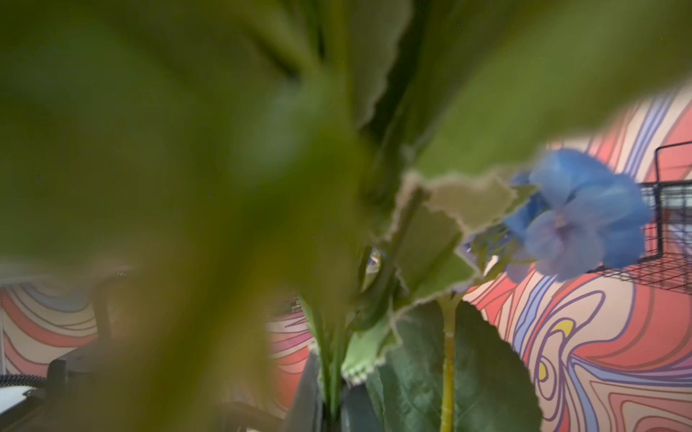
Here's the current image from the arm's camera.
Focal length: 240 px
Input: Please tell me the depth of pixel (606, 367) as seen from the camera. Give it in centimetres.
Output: 39.9 cm
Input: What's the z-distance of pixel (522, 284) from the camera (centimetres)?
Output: 52.3 cm
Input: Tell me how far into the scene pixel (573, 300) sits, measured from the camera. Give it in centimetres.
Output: 43.9 cm
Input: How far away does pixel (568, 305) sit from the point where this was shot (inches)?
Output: 17.6 in
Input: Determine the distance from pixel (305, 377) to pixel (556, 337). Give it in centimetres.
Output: 61.2 cm
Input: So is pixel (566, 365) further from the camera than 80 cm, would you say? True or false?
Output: false
